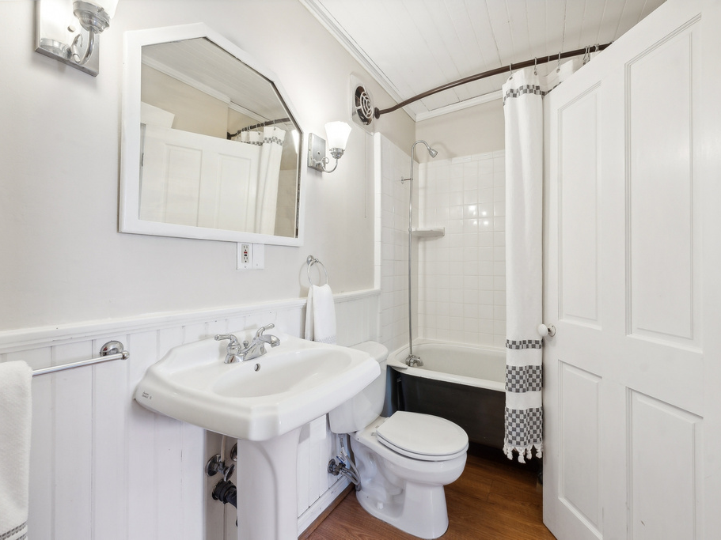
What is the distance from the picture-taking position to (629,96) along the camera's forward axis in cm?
109

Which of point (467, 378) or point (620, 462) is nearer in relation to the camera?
point (620, 462)

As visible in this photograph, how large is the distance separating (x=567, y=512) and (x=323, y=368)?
1.23m

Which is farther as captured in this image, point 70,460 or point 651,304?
point 651,304

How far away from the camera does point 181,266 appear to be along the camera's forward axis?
3.17 ft

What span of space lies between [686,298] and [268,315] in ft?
4.48

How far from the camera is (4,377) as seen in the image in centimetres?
59

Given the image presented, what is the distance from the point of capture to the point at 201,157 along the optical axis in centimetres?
101

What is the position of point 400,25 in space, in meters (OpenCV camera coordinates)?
(0.21, -1.28, 1.64)

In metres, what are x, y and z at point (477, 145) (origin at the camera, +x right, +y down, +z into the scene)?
(0.92, -0.97, 2.45)

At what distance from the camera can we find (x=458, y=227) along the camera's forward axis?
99.6 inches

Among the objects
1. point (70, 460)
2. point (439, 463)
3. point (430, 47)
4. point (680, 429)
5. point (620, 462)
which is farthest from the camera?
point (430, 47)

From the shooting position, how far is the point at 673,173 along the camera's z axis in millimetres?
947

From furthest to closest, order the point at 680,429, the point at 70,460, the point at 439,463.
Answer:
the point at 439,463, the point at 680,429, the point at 70,460

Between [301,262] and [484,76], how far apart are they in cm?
151

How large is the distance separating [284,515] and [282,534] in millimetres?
53

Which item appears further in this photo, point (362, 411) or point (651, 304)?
point (362, 411)

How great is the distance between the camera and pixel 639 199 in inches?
41.3

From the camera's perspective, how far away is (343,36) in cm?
170

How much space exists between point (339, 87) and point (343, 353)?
144 centimetres

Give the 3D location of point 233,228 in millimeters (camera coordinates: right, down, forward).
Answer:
(-449, -144, 1106)

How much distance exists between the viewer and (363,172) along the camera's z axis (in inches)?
75.9

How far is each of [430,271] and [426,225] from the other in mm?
399
